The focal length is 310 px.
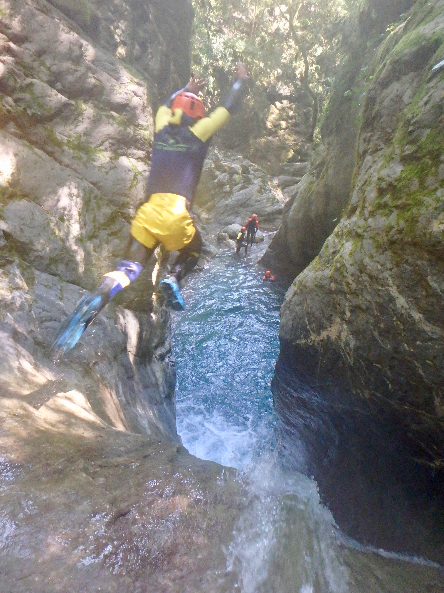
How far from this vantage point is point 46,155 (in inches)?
161

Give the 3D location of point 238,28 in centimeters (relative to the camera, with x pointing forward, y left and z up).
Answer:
(2066, -111, 1798)

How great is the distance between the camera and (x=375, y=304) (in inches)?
107

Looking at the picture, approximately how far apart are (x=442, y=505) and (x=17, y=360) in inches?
142

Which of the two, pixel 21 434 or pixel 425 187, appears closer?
pixel 21 434

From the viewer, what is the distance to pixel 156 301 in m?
6.09

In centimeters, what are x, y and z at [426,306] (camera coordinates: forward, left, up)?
(229, -152, -8)

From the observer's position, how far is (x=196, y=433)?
5.02 metres

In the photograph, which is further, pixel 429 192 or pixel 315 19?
pixel 315 19

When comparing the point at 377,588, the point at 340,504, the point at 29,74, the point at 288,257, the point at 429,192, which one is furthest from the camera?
the point at 288,257

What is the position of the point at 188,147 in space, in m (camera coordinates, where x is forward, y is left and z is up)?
(3.47, 0.38, 1.68)

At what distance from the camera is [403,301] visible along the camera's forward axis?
245cm

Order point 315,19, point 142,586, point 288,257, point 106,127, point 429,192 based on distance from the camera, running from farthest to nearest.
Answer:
point 315,19 → point 288,257 → point 106,127 → point 429,192 → point 142,586

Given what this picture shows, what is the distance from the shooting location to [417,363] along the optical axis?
94.5 inches

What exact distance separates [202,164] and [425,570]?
4206mm

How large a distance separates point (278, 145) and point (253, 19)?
801 cm

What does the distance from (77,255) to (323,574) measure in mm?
3975

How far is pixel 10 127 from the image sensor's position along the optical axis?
375 centimetres

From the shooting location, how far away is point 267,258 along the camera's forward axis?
11453 mm

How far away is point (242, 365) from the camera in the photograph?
6395 millimetres

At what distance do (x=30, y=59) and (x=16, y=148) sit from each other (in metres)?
1.78

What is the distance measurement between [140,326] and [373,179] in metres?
3.71

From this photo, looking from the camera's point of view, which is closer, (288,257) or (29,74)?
(29,74)
